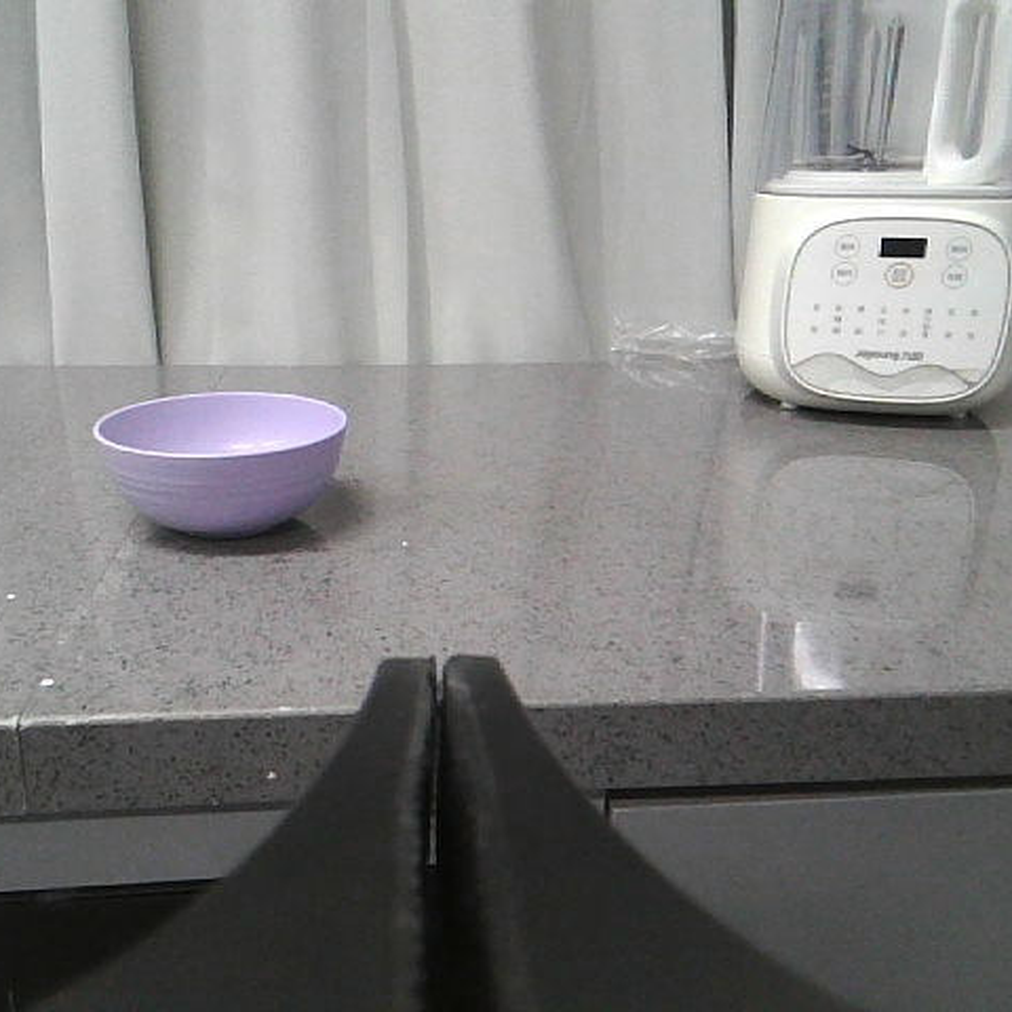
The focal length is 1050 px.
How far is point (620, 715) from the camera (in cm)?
40.7
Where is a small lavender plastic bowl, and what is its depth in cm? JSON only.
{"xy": [216, 464], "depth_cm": 50.9}
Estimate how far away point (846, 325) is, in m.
0.767
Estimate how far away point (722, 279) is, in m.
1.022
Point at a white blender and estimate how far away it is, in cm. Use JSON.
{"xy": [894, 209], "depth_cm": 74.6}
